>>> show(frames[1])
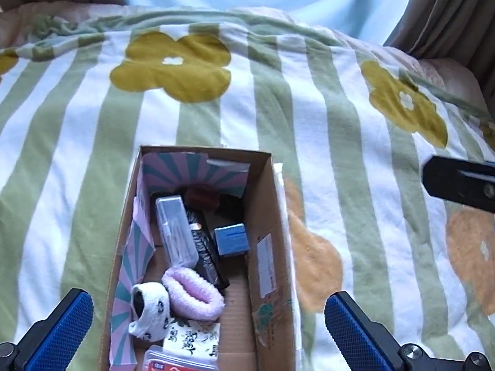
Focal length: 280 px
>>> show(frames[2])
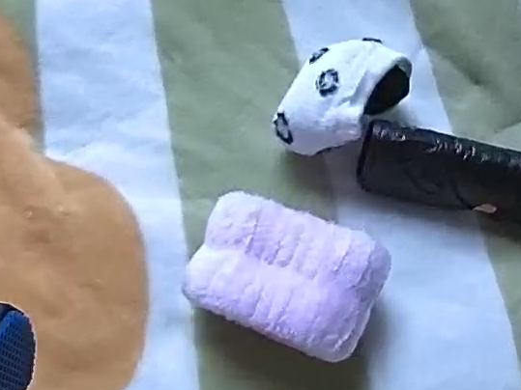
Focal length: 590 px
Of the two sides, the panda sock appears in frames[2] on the right.
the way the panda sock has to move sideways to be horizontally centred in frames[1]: right.
